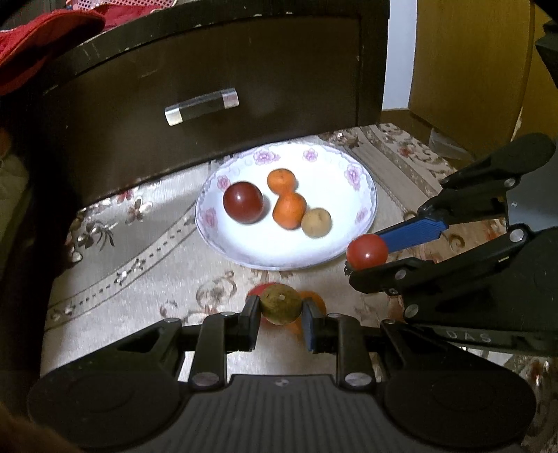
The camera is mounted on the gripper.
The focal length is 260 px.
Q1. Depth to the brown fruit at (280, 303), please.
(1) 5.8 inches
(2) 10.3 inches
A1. (1)

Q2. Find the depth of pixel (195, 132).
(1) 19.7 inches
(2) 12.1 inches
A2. (2)

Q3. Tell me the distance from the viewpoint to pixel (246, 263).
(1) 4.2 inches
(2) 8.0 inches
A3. (2)

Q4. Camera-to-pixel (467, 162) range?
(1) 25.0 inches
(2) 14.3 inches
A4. (1)

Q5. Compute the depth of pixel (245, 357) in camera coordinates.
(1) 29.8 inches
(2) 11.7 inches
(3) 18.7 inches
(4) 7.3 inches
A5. (4)

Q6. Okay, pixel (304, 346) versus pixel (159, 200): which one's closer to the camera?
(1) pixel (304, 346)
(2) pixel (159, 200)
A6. (1)

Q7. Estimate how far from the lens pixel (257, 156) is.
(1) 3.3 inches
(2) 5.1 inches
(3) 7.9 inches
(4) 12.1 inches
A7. (4)

